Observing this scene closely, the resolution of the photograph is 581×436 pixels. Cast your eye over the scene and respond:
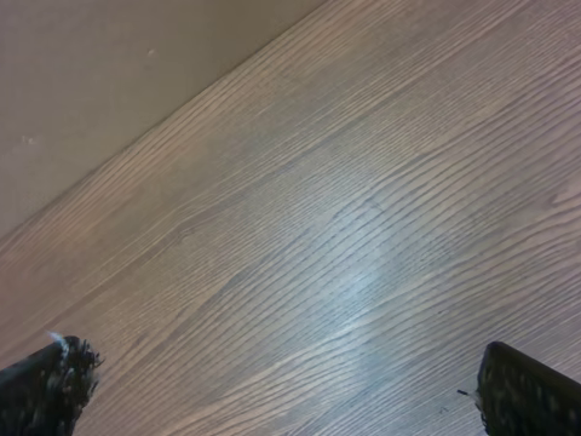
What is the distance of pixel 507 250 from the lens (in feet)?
1.401

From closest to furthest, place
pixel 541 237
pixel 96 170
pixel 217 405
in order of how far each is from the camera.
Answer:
1. pixel 541 237
2. pixel 217 405
3. pixel 96 170

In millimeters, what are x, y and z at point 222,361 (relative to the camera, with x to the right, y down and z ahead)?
(-85, 180, 492)

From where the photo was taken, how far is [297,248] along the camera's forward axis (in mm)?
491

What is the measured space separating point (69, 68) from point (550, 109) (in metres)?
0.537

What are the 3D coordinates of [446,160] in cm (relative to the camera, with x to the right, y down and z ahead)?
(18.3, -6.8, 46.0)

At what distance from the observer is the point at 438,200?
45.5 centimetres

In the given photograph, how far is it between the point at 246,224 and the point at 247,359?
0.551 feet

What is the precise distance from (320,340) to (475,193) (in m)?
0.247

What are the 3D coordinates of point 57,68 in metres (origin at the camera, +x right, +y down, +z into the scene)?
(-0.251, -0.161, 0.420)

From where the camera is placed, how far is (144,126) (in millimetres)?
565

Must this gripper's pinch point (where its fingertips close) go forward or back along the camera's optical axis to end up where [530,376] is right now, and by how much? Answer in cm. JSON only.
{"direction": "back", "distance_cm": 1.9}

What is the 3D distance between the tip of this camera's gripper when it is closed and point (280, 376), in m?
0.407

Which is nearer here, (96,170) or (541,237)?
(541,237)

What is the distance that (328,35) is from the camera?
526 millimetres

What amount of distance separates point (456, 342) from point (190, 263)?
0.339 m

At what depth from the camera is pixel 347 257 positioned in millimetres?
472

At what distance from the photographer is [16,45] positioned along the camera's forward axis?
37.8cm

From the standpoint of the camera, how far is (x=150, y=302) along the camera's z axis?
1.745 feet

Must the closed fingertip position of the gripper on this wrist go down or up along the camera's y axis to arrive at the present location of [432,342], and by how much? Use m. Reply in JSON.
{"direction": "down", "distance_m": 0.103}

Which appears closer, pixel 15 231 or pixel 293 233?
pixel 293 233

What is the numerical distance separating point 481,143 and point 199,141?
0.364 meters

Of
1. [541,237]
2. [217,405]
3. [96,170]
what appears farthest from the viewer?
[96,170]

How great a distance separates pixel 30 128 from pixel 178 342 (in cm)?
32.0

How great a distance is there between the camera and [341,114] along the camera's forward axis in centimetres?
50.3

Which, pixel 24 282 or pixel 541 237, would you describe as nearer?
pixel 541 237

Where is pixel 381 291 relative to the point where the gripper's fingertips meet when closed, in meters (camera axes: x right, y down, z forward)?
(0.106, 0.050, 0.361)
